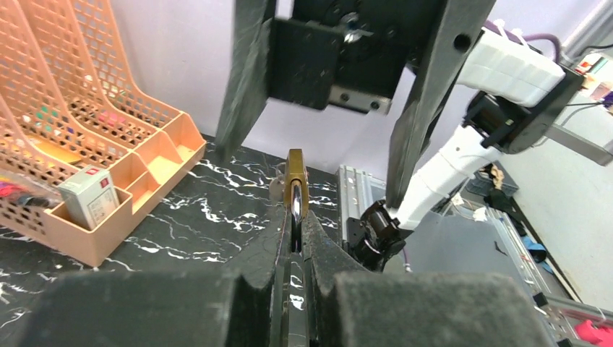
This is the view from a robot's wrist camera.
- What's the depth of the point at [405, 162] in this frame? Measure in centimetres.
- Roughly 13.6 centimetres from the viewpoint.
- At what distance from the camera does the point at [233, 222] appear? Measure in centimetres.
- I'd estimate 61.1 centimetres.
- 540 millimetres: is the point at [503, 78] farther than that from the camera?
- no
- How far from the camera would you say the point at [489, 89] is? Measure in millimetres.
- The camera is 353 millimetres from the point at [489, 89].
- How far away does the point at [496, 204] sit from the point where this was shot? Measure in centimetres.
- 257.2 centimetres.
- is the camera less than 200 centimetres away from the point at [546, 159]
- no
